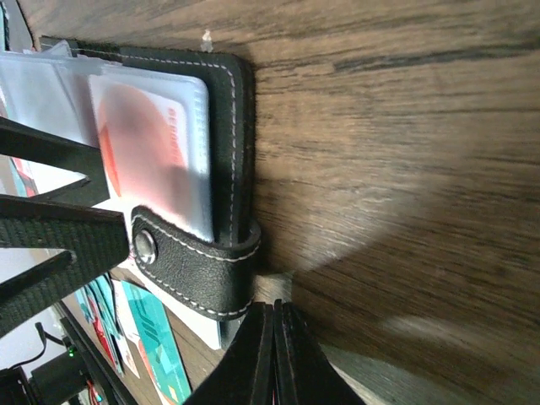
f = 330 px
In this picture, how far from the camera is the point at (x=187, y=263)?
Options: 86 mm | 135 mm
86 mm

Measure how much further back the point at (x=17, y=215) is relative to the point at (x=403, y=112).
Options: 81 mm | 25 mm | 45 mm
25 mm

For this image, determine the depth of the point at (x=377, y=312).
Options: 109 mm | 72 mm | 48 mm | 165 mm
72 mm

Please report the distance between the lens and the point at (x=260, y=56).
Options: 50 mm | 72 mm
72 mm

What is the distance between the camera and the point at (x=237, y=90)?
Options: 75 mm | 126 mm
75 mm

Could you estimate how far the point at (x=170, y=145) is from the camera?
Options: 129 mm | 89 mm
89 mm

